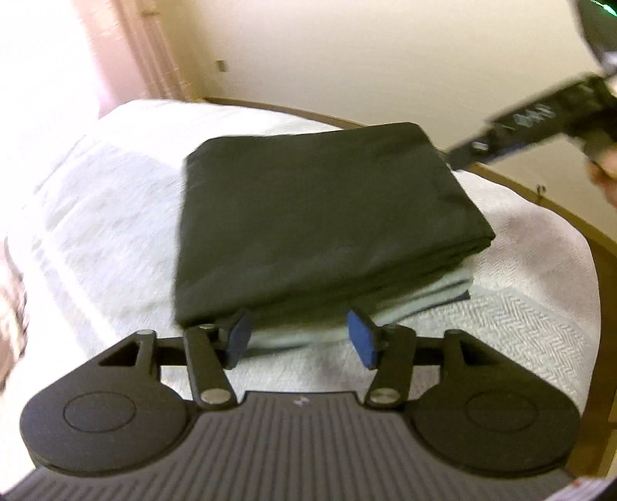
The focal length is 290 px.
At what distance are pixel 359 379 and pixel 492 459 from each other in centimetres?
22.1

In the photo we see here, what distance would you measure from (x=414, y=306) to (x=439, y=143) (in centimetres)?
124.3

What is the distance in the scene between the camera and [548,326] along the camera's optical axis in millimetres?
229

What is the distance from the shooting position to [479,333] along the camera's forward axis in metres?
0.246

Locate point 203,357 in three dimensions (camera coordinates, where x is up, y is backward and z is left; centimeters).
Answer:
(-3.1, -8.2, 3.2)

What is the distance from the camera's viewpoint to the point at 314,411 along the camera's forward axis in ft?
0.195

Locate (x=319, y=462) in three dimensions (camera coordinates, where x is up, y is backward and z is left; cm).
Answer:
(-4.0, -4.5, -0.2)

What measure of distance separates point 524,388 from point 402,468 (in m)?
0.043

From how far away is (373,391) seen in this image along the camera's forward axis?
0.218ft

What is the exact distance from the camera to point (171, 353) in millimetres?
90

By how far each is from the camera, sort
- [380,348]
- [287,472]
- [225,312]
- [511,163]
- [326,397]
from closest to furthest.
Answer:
[287,472]
[326,397]
[380,348]
[225,312]
[511,163]

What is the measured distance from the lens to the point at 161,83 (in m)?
1.600

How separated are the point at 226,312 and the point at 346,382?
5.14 inches

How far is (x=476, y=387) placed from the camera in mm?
60

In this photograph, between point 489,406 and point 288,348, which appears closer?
point 489,406

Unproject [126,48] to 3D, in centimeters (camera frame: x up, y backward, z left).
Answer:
(136.1, -122.5, 117.7)

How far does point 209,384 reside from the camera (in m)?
0.070

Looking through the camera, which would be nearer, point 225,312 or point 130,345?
point 130,345

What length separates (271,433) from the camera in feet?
0.171

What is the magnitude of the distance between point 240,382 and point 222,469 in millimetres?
239

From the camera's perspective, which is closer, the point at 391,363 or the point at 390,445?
the point at 390,445

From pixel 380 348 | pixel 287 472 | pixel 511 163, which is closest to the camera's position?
pixel 287 472

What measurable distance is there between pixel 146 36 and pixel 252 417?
2225 millimetres
